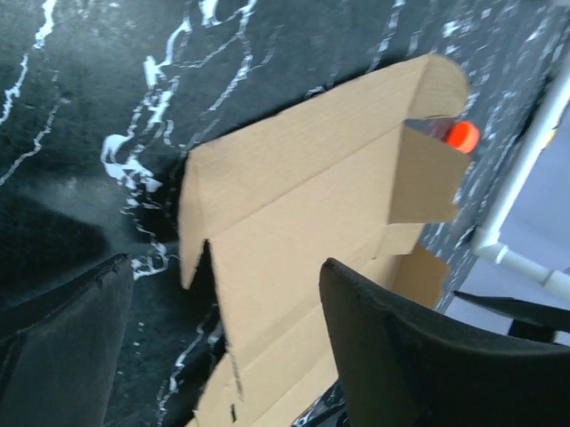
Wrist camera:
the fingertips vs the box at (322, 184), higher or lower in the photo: Lower
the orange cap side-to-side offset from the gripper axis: Right 20.5 cm
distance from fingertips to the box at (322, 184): 10.9 cm
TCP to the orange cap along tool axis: 18.6 cm
